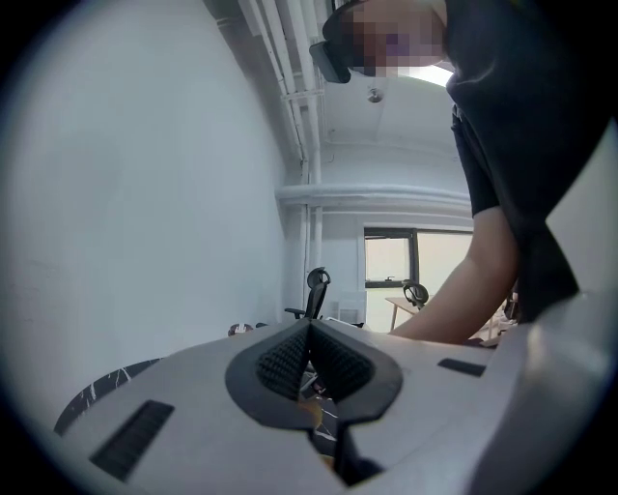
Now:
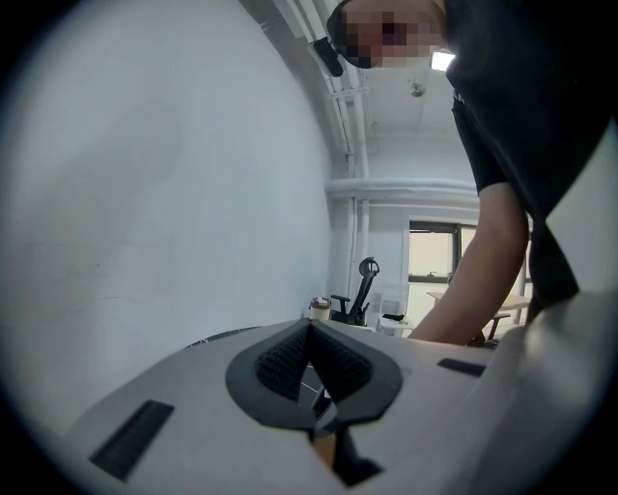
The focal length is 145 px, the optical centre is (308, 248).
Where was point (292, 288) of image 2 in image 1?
[231, 306]
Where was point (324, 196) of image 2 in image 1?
[275, 203]
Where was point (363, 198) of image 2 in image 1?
[316, 205]
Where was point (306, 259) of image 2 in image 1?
[250, 272]
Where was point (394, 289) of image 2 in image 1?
[351, 297]
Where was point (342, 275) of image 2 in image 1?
[297, 285]
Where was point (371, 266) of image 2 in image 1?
[321, 276]
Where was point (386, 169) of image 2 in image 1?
[341, 176]
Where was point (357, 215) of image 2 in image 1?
[310, 222]
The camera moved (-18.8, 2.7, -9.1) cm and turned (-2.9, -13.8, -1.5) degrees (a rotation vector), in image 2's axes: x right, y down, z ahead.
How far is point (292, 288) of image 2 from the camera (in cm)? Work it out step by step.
Match in image 1: (231, 306)
Lens distortion: too large to triangulate
Estimated depth ≈ 116.8 cm
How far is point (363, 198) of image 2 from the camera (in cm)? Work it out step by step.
Match in image 1: (316, 205)
Lens distortion: small
With the camera's turn undone = (316, 205) rotated by (2.9, 13.8, 1.5) degrees = (354, 195)
Disparity in x = 354 - 363 = -9 px, too small to triangulate
Estimated depth ≈ 195.6 cm
